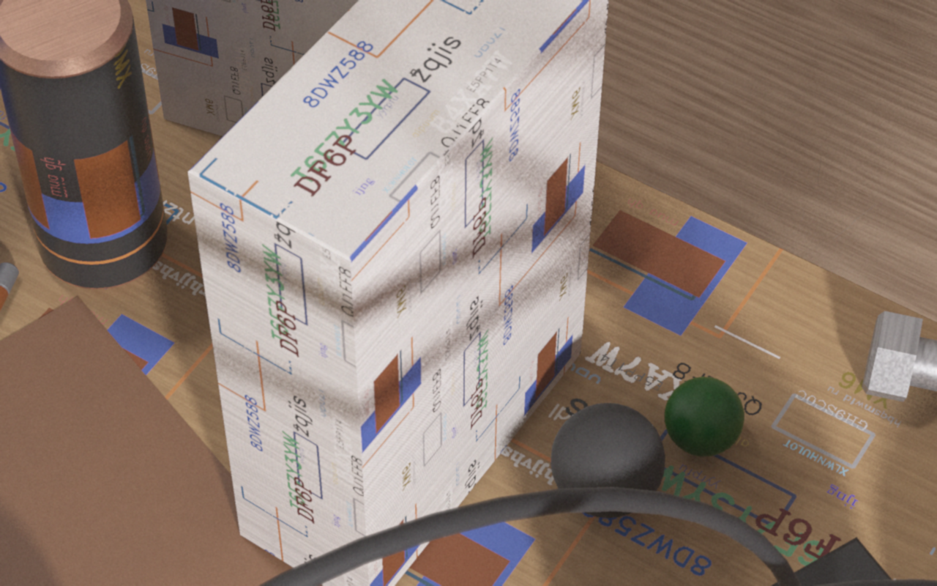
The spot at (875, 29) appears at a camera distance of 200cm.
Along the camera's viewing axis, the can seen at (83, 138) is 83cm out.
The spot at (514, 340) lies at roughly 81cm from the camera.
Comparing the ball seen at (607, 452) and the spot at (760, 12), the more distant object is the spot at (760, 12).
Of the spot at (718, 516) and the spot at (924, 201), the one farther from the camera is the spot at (924, 201).
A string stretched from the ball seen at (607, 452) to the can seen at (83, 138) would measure 23cm.
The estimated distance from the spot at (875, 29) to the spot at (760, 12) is 10cm.
